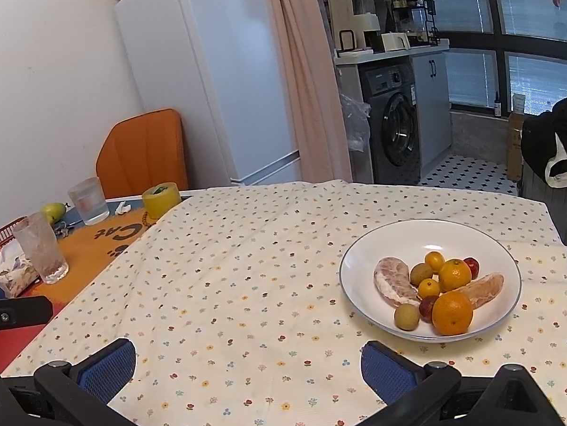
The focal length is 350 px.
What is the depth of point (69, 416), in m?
0.06
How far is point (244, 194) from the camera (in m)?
0.72
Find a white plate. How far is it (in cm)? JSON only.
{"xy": [408, 241], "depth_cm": 41.6}
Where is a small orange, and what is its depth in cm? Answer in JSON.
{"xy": [450, 316], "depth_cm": 28.4}
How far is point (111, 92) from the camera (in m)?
1.32
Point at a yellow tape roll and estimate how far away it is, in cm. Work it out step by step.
Position in the image: (161, 198)
Endpoints: (145, 206), (179, 193)
Apparent size = √((179 - 145)² + (206 - 193)²) = 36 px
Actual size ≈ 7.9 cm
Depth = focal length × actual size / apparent size = 350 × 7.9 / 36 = 76.8 cm
